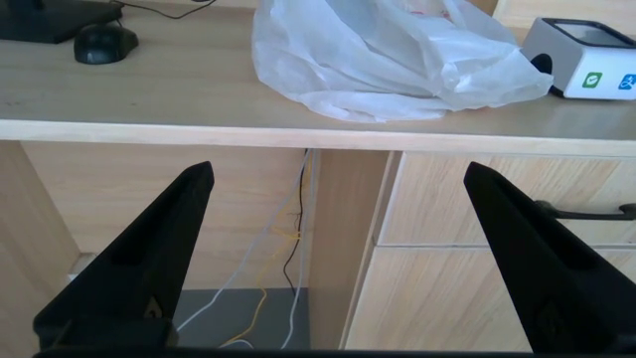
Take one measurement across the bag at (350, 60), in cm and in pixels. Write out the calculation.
Actual size ≈ 24.4 cm
Endpoints: (253, 60), (527, 60)
Apparent size = 527 - 253 = 274 px
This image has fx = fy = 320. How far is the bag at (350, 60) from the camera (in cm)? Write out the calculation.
Distance from the camera = focal length × actual size / apparent size = 320 × 24.4 / 274 = 28.5 cm
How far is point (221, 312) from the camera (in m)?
1.068
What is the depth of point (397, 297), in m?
0.453
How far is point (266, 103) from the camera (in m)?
0.310
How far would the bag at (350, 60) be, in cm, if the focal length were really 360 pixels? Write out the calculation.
Distance from the camera = focal length × actual size / apparent size = 360 × 24.4 / 274 = 32.1 cm
